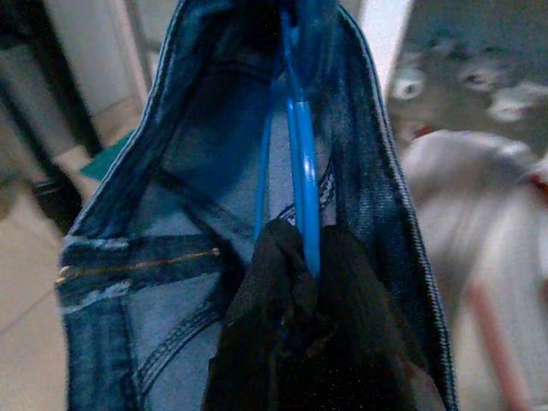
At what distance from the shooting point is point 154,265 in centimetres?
16.3

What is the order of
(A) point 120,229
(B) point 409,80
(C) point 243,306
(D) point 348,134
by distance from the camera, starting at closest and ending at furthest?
(C) point 243,306 < (D) point 348,134 < (A) point 120,229 < (B) point 409,80

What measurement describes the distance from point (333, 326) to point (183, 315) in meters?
0.110

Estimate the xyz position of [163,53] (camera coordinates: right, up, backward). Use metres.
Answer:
(-0.035, 0.047, -0.110)

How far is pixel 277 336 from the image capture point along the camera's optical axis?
0.202ft

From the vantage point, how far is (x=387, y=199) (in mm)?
102

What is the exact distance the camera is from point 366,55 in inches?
4.05

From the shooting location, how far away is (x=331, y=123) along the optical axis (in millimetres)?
113

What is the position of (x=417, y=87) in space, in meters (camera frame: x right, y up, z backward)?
(0.225, 0.177, -0.534)

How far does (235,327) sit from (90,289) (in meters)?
0.114

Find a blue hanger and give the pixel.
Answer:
[301, 145]

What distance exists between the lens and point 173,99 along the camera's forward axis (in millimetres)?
128

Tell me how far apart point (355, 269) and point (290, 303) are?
1.6 cm

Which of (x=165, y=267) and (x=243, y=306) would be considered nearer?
(x=243, y=306)

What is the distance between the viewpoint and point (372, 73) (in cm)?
10.2

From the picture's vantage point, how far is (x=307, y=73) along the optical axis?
105 mm

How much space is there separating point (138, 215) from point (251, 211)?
50mm

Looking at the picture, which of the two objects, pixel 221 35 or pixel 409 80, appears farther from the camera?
pixel 409 80
